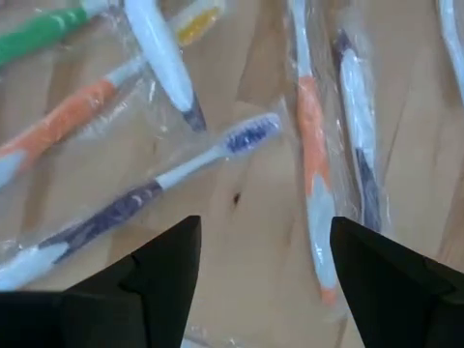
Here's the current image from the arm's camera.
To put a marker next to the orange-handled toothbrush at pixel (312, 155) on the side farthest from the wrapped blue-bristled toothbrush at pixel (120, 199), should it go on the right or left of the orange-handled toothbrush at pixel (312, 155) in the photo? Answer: right
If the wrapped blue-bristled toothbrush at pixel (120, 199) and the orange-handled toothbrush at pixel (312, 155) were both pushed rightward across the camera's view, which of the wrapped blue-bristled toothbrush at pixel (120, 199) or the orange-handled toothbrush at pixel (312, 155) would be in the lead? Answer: the orange-handled toothbrush
